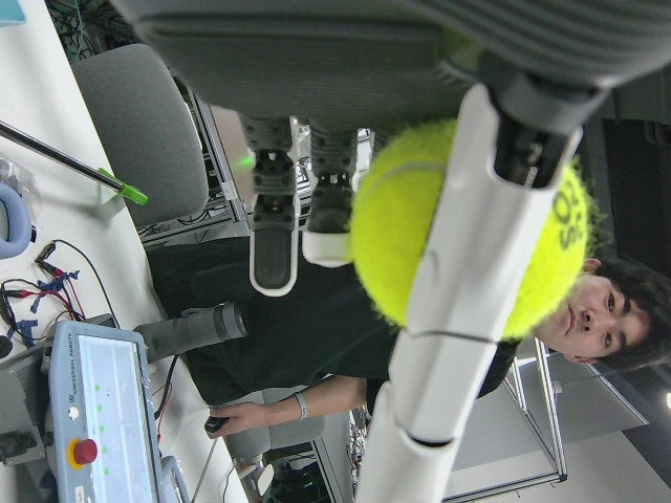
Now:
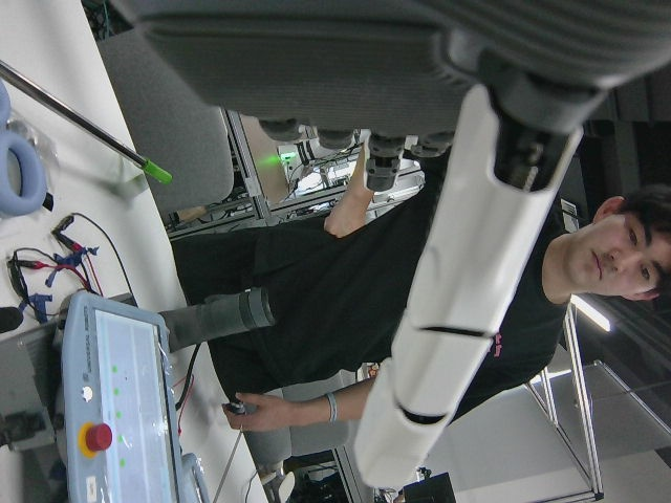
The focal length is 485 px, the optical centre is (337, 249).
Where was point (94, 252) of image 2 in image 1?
[75, 275]
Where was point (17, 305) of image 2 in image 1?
[5, 333]
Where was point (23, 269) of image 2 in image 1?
[10, 299]
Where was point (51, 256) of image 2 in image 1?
[35, 283]
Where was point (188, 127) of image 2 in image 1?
[162, 143]
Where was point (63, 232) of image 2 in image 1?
[46, 259]
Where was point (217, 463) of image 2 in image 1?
[196, 463]
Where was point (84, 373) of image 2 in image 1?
[70, 395]
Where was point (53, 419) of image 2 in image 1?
[44, 437]
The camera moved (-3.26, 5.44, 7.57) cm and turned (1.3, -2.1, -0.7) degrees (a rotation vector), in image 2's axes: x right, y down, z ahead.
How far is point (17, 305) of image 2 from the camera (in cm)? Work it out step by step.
Match in image 1: (5, 333)
Lens distortion: small
With the camera's turn undone = (5, 333) rotated by (-1.3, 2.1, 0.7) degrees = (28, 338)
Disparity in y = 338 - 305 = 33 px
Pixels from centre = 338 - 249 = 89 px
Depth = (focal length * move down - pixels from centre * move ahead) / disparity = (485 * 5.44 - 89 * 7.57) / 33 = (2638.4 - 673.73) / 33 = 1964.67 / 33 = 59.5 cm
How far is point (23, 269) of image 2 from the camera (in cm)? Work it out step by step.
Match in image 1: (10, 299)
Lens distortion: small
With the camera's turn undone = (10, 299) rotated by (-1.3, 2.1, 0.7) degrees = (34, 305)
Disparity in y = 305 - 269 = 36 px
Pixels from centre = 305 - 249 = 56 px
Depth = (focal length * move down - pixels from centre * move ahead) / disparity = (485 * 5.44 - 56 * 7.57) / 36 = (2638.4 - 423.92) / 36 = 2214.48 / 36 = 61.5 cm
